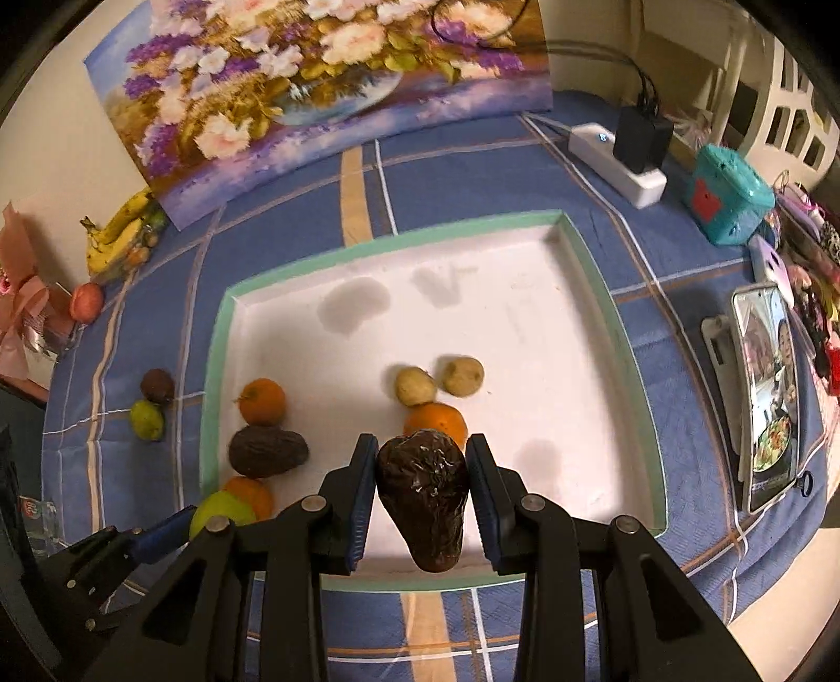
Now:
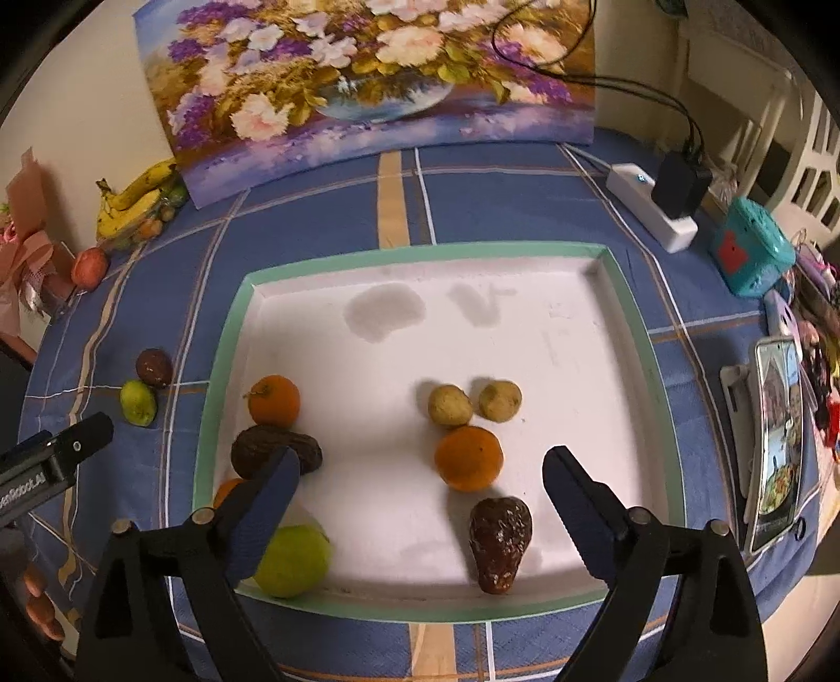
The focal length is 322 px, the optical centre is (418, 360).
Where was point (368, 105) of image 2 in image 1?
[323, 107]
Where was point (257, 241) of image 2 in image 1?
[236, 254]
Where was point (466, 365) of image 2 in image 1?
[433, 346]
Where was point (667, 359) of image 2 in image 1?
[639, 318]
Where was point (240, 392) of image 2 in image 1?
[232, 398]
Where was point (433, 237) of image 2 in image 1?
[394, 227]
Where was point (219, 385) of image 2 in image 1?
[213, 395]
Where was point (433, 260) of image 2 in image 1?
[395, 250]
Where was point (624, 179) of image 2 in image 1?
[585, 140]
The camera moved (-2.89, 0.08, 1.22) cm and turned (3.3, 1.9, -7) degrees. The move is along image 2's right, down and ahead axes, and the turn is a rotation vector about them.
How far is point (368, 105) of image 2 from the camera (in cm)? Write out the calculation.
Same point in image 1: (323, 107)
Lens distortion: too large to triangulate
Depth by eye ≈ 29.4 cm
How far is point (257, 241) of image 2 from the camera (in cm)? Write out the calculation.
Same point in image 1: (236, 254)
Lens distortion: too large to triangulate
Depth by eye ≈ 29.0 cm
